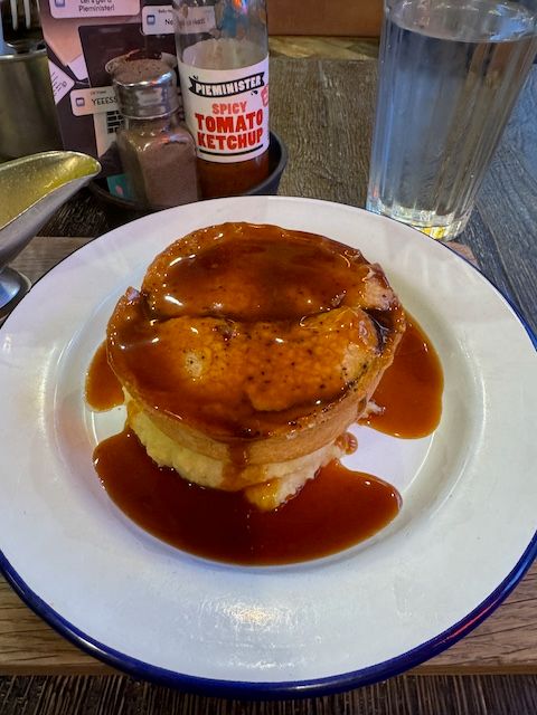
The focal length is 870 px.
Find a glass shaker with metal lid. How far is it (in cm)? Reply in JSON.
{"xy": [153, 134], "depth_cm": 51.8}
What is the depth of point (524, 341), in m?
0.45
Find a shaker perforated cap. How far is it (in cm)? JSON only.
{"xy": [144, 88], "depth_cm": 49.8}
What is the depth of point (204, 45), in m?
0.52
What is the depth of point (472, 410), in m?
0.44
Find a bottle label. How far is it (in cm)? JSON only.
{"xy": [227, 111], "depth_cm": 51.8}
